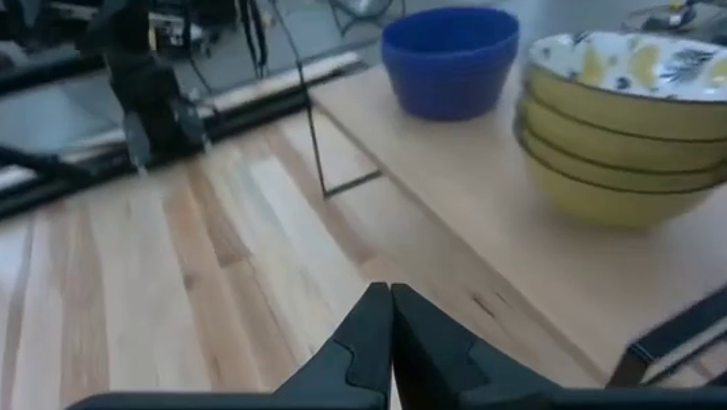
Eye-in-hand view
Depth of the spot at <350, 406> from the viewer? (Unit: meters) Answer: about 0.03 m
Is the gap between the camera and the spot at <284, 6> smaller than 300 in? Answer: yes
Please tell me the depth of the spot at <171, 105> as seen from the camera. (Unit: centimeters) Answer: about 66 cm
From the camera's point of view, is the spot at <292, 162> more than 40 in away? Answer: no
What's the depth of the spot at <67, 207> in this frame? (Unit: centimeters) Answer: about 63 cm
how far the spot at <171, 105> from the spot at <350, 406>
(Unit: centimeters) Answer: about 71 cm
